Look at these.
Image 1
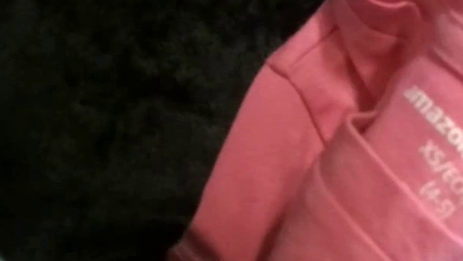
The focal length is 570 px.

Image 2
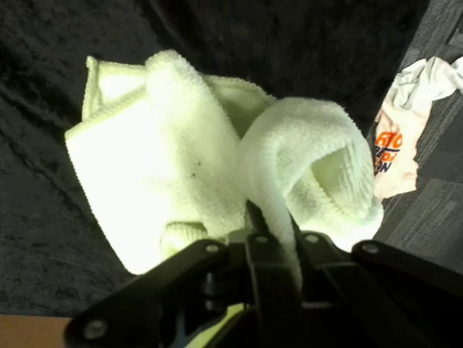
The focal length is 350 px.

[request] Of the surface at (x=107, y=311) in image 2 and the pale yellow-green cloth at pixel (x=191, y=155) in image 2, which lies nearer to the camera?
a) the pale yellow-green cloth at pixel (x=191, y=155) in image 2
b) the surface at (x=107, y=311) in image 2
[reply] b
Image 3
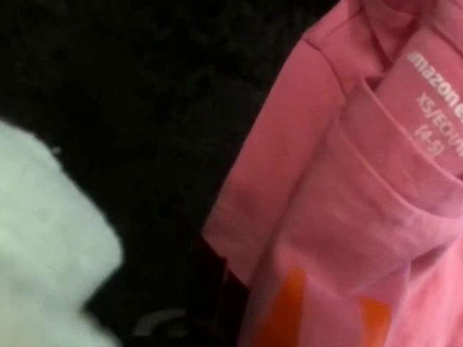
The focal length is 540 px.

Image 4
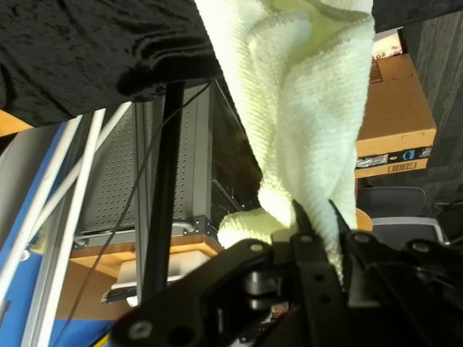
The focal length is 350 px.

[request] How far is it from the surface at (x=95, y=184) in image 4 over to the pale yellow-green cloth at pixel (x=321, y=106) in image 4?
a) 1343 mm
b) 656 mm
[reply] a
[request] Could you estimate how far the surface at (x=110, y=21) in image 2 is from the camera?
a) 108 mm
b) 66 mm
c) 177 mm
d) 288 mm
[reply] c
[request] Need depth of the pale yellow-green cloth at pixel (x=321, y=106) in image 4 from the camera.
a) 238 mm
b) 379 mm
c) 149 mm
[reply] c
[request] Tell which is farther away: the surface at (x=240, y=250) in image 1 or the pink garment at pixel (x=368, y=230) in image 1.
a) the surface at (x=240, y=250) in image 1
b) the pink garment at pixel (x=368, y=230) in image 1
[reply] a
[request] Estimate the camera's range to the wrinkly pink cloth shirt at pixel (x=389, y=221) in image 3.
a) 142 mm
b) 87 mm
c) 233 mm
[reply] a
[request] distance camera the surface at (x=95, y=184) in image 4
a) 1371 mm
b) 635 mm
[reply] a
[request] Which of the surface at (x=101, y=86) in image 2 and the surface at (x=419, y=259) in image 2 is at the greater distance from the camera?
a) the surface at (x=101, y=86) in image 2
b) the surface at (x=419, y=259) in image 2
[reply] a
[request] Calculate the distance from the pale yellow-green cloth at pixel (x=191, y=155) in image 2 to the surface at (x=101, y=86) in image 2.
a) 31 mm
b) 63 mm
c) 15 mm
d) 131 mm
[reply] b
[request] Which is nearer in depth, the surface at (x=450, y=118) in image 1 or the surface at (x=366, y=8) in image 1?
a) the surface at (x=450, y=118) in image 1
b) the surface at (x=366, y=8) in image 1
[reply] a
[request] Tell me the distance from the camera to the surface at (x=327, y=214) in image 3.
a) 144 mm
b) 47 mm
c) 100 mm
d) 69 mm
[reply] a
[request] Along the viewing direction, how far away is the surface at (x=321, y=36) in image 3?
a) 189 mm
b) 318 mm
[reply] a
